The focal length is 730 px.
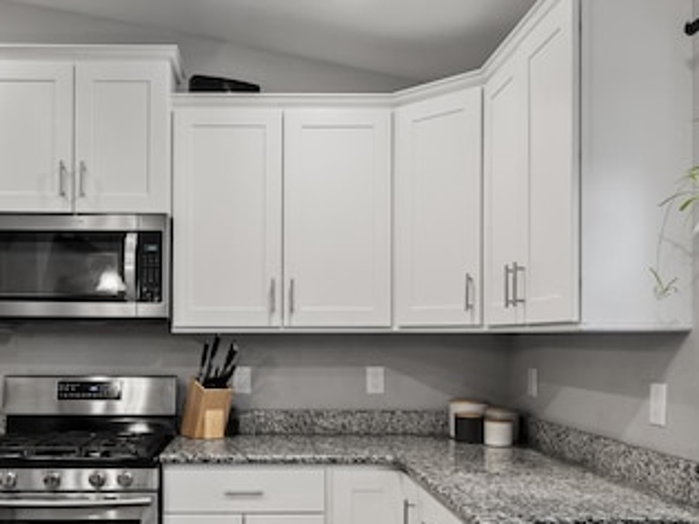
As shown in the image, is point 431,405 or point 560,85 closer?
point 560,85

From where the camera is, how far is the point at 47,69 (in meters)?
2.82

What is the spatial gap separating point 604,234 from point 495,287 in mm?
581

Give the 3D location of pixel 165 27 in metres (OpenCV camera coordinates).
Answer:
(-0.82, -1.02, 3.30)

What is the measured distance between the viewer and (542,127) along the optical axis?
87.5 inches

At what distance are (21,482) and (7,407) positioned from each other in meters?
0.69

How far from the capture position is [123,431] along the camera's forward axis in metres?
2.98

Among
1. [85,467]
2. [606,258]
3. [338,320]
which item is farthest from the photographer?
[338,320]

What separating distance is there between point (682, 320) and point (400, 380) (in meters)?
1.48

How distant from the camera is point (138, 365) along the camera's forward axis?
10.3 feet

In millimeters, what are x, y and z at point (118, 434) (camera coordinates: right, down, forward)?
(-971, 723, 2941)

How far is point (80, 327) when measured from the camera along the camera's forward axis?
121 inches

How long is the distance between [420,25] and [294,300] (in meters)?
1.13

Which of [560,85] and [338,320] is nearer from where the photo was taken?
[560,85]

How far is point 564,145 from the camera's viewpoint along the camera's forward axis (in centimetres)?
208

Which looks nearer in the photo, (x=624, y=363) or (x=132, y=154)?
(x=624, y=363)

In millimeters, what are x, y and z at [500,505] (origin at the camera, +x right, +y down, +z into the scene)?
(371, 606, 1816)

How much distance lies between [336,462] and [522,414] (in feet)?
3.00

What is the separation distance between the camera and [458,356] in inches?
132

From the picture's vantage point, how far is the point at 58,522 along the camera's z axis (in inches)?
94.3

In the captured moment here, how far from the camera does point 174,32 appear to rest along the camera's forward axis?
332 centimetres

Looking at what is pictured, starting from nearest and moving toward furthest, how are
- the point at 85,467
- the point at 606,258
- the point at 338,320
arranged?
the point at 606,258, the point at 85,467, the point at 338,320

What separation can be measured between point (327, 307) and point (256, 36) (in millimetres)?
1208
